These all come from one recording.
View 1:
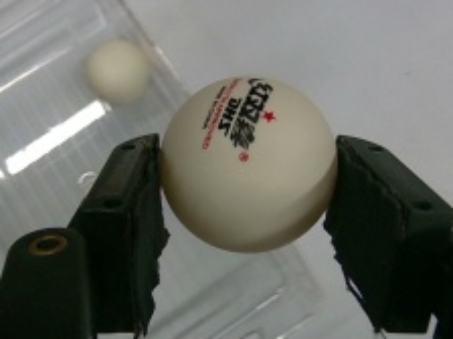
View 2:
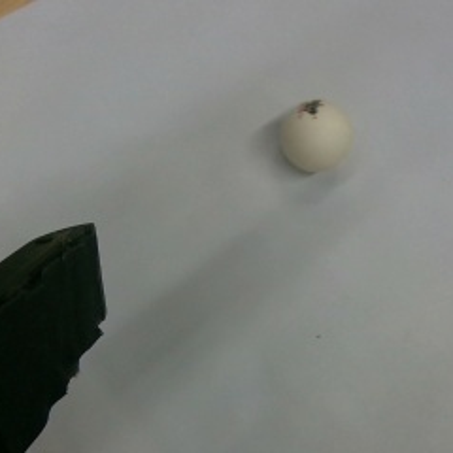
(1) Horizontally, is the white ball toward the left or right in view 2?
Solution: Right.
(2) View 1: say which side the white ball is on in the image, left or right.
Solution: Left.
